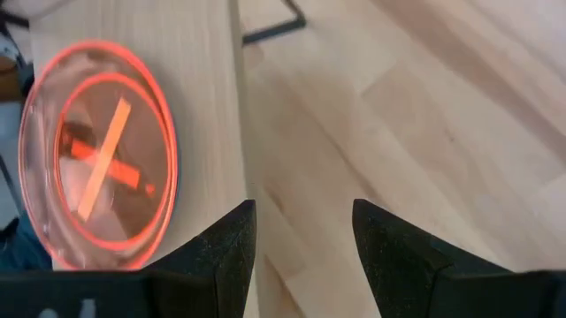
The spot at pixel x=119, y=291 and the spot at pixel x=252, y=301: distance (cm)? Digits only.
14.9
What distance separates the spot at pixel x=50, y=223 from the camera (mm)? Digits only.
210
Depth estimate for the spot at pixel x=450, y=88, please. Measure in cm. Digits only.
24.6
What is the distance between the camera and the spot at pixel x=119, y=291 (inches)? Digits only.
1.3
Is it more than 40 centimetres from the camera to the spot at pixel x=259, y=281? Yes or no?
no
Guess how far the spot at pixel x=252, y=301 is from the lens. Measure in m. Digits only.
0.167
